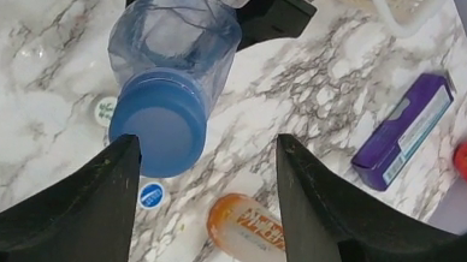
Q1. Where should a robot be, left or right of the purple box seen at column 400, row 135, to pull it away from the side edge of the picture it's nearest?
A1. left

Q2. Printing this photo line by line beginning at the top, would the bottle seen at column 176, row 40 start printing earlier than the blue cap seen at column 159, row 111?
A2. yes

